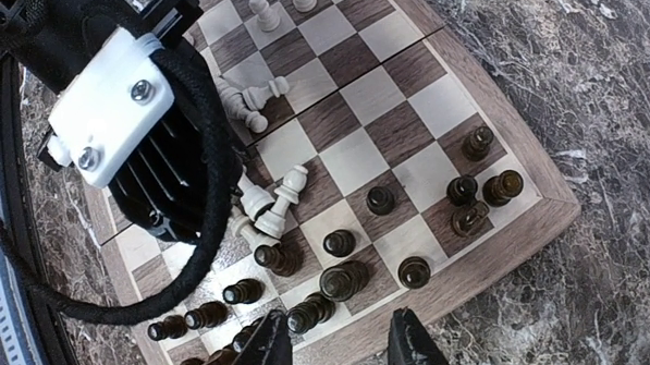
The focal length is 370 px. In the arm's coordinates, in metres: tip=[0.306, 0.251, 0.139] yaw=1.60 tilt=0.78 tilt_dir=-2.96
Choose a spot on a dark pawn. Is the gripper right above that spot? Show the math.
Dark pawn: at (340, 242)
Where the gripper would land: (370, 291)
Offset right in the picture ≈ -0.013 m
Offset up in the picture ≈ 0.026 m
Picture right, in the arm's axes = (cos(yaw), sin(yaw)) = (cos(1.60), sin(1.60)) = (-0.029, 1.000)
Picture up, in the arm's axes = (-sin(yaw), cos(yaw)) = (-1.000, -0.029)
Move = offset right × picture right + offset up × picture up = -0.013 × (-0.029, 1.000) + 0.026 × (-1.000, -0.029) = (-0.026, -0.014) m
Target = tip + move = (0.306, 0.251) + (-0.026, -0.014) = (0.280, 0.237) m
Distance to move = √((-0.026)² + (-0.014)²) = 0.030 m
Lined up (within 0.02 m)? 0.030 ≥ 0.02, so no
